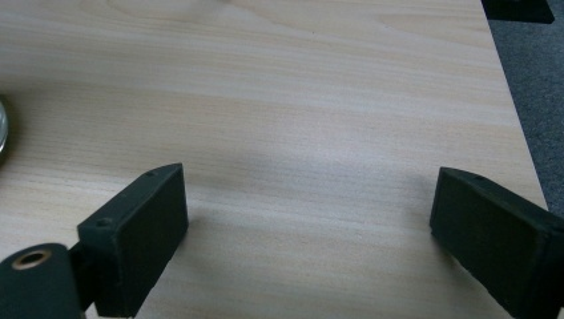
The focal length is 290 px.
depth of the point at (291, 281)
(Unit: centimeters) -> 12.5 centimeters.
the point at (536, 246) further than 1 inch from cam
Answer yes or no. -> yes
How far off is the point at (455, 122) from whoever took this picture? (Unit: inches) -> It's about 6.5 inches away.
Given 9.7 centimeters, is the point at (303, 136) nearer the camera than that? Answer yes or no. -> no
